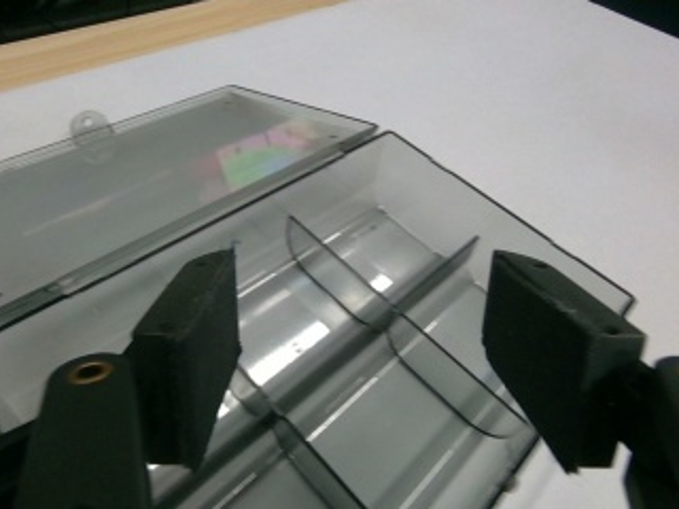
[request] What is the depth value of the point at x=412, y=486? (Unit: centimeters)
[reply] 16.1 cm
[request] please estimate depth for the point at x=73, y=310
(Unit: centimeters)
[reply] 14.9 cm
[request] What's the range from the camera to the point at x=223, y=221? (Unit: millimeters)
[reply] 168 mm
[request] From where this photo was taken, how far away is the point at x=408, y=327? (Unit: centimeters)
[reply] 19.4 cm
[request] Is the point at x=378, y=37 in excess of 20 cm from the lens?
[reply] yes
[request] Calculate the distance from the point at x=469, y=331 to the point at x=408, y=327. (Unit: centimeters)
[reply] 3.2 cm
